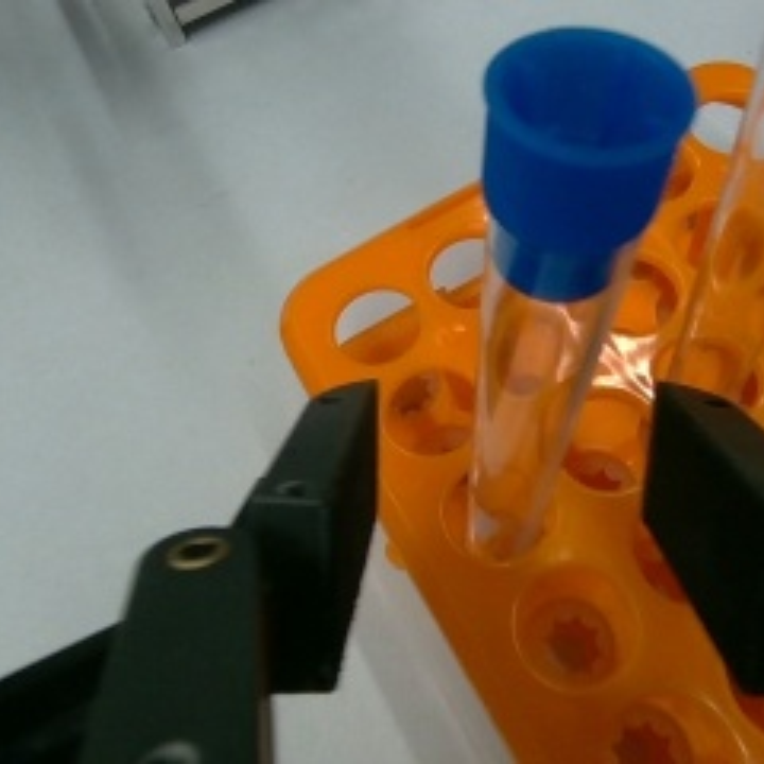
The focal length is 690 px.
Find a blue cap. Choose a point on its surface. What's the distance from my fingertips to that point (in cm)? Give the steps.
Where the fingertips would meet: pixel (499, 435), depth ≈ 11.2 cm
Blue cap: pixel (587, 93), depth ≈ 5.4 cm
Ahead = object depth - fingertip depth = 5.4 - 11.2 = -5.8 cm
Right of the fingertips ≈ 0.2 cm
Down from the fingertips ≈ -3.1 cm
Straight-line distance = √(ahead² + right² + down²) = √((-5.8)² + 0.2² + (-3.1)²) = 6.6 cm
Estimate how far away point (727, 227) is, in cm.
9.6
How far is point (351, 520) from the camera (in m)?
0.080
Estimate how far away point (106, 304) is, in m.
0.210
